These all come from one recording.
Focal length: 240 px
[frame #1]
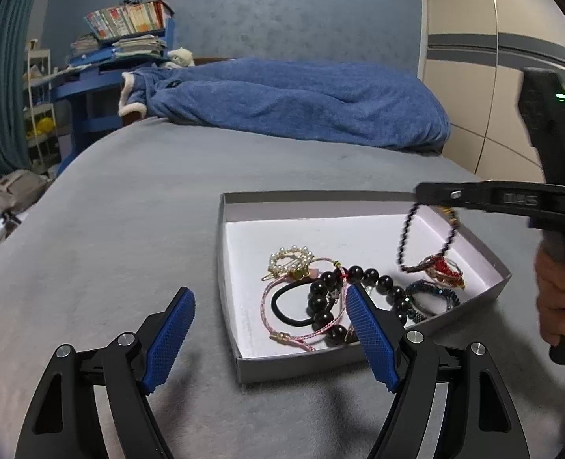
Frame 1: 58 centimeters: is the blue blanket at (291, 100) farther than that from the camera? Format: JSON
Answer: {"answer": true}
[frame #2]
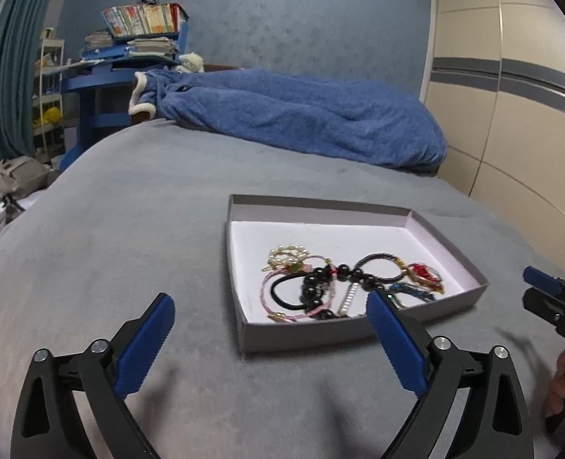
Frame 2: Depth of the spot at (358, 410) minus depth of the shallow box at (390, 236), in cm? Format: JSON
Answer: {"answer_cm": -21.6}
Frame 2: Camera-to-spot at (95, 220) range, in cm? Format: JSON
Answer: {"answer_cm": 23.3}
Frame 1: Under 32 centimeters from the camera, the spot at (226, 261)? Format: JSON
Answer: {"answer": true}
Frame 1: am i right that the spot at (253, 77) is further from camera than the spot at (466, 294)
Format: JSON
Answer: {"answer": true}
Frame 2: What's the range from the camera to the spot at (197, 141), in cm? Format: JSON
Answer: {"answer_cm": 67.0}
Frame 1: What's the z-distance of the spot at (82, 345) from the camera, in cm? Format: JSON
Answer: {"answer_cm": 11.3}
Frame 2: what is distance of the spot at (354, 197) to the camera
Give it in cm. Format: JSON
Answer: {"answer_cm": 48.0}
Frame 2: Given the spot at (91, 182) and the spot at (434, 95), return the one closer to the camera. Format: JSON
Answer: {"answer": "spot at (91, 182)"}
